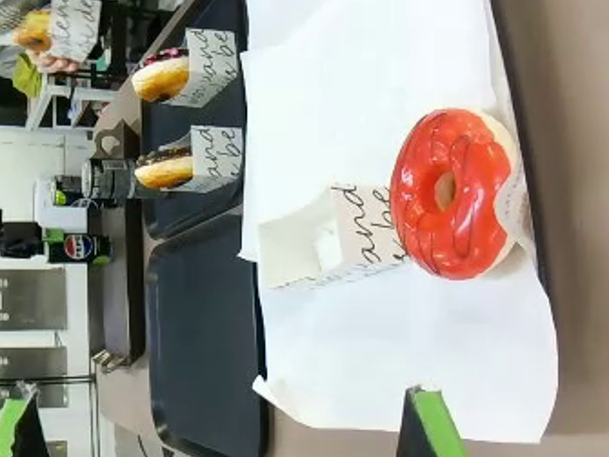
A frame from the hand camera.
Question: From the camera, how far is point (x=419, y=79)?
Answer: 16.2 inches

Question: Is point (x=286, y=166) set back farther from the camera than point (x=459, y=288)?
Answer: yes

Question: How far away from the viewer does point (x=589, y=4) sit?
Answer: 12.3 inches

